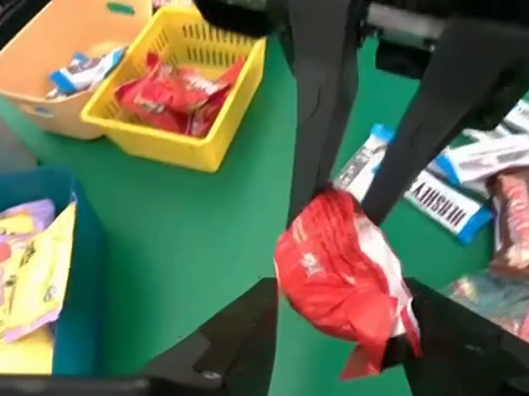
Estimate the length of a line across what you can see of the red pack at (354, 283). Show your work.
Actual size ≈ 2.8 cm
Edge pixels: (305, 318), (395, 255)
Size in pixels = √((395 - 305)² + (318 - 255)²) = 110 px
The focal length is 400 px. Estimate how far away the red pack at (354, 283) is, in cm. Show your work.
Depth = focal length × actual size / size in pixels = 400 × 2.8 / 110 = 10.2 cm
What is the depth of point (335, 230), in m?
0.114
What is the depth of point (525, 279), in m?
0.271
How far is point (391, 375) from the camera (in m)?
0.263
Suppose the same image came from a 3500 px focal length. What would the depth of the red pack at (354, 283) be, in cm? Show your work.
Depth = focal length × actual size / size in pixels = 3500 × 2.8 / 110 = 89.1 cm
